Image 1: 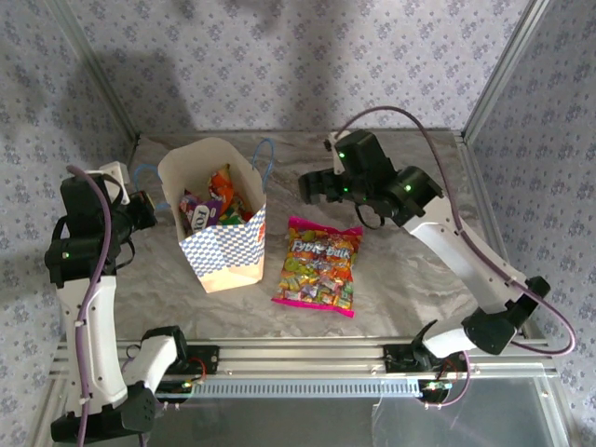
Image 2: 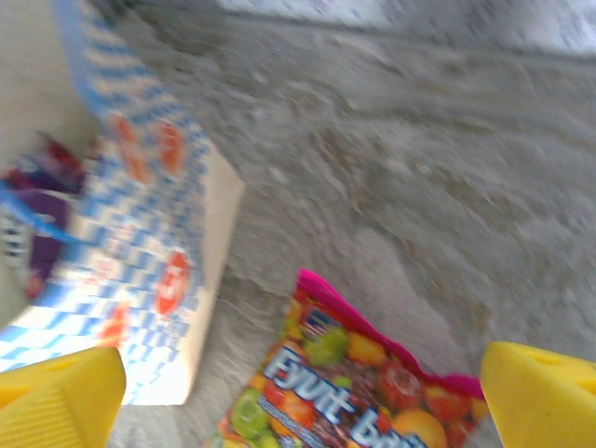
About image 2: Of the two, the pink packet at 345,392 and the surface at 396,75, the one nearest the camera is the pink packet at 345,392.
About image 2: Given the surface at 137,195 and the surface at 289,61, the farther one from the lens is the surface at 289,61.
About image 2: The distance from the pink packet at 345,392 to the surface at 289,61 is 470 millimetres.
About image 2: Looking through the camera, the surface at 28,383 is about 71 millimetres away.
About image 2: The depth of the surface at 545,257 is 384 millimetres.
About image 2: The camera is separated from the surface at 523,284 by 379 millimetres.
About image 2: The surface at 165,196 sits 271 millimetres from the camera.
